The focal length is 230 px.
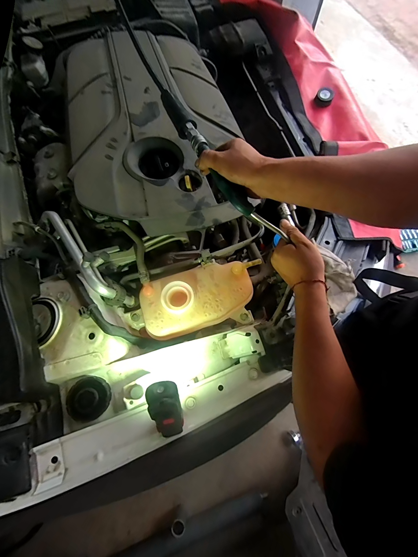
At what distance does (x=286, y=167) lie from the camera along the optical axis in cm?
31.6

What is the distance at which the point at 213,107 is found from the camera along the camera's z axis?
1.895 feet

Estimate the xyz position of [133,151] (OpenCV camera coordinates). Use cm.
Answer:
(-16.8, -28.1, 50.7)

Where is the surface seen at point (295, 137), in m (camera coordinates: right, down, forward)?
(0.260, -0.423, 0.687)

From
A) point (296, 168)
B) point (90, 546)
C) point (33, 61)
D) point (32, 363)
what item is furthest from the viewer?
point (90, 546)

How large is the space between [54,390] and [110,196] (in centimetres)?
37.0

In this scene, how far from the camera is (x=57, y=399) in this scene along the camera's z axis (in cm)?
39.1

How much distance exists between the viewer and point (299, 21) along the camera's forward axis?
73.1 cm

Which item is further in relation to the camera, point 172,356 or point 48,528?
point 48,528

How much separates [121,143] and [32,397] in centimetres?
51.6

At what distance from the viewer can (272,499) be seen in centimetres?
113.4

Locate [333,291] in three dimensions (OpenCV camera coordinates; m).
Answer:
(0.270, 0.028, 0.495)

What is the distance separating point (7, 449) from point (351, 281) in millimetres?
676

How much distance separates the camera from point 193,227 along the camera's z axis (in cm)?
47.0

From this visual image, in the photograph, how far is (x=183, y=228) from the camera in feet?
1.533

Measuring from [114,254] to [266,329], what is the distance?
362mm

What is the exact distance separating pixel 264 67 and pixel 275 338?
889 mm

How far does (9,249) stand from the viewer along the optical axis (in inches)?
17.09

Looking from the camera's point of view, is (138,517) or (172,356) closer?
(172,356)

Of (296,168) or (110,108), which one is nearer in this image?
(296,168)

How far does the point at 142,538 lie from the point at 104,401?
1.189 meters

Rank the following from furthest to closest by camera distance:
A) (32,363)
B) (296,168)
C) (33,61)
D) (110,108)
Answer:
(33,61), (110,108), (32,363), (296,168)

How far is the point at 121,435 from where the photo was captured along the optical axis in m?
0.376
